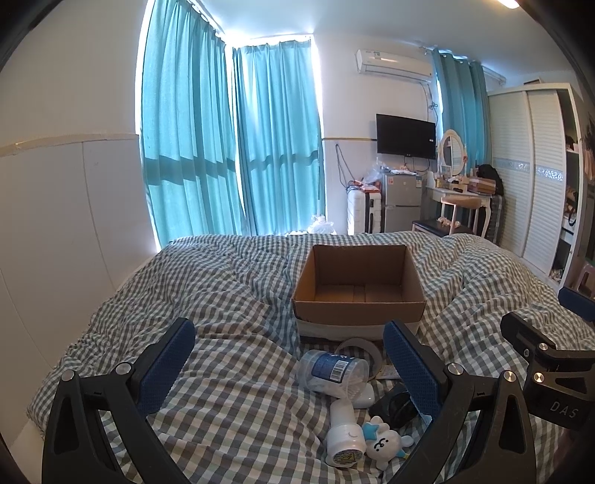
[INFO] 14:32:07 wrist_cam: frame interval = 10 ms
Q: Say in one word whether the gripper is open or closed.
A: Open
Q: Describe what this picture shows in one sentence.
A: A gripper is held over a bed with a checked cover, where an open cardboard box and several small items lie, in a bedroom with turquoise curtains.
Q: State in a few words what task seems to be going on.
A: Packing items into a box
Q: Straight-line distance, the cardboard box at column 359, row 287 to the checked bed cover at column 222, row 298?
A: 0.314 m.
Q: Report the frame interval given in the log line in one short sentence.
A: The frame interval is 10 ms.
